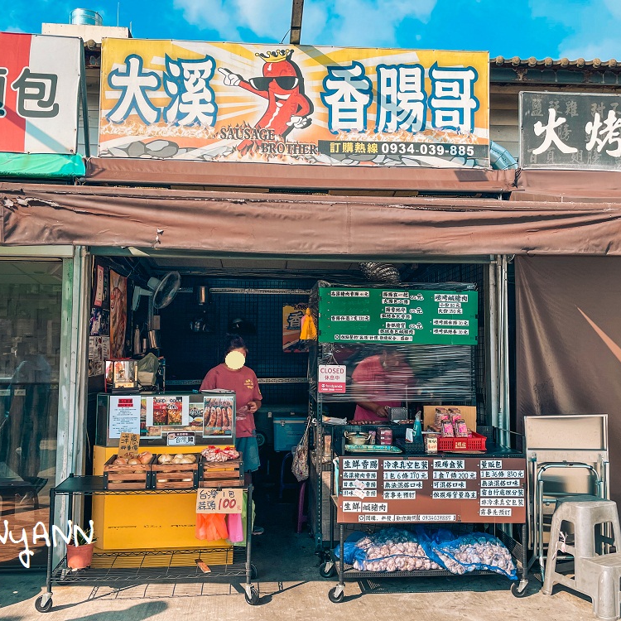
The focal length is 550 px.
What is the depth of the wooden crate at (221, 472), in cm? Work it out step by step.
Edges: (200, 473), (243, 472)
Real size ≈ 36.0 cm
Apparent size = √((243 - 200)² + (473 - 472)²) = 43 px
Distance = focal length × real size / apparent size = 550 × 36.0 / 43 = 460.5 cm
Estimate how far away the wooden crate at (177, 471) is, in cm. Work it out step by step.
Edges: (151, 470), (198, 470)
Real size ≈ 38.5 cm
Apparent size = 198 - 151 = 47 px
Distance = focal length × real size / apparent size = 550 × 38.5 / 47 = 450.5 cm
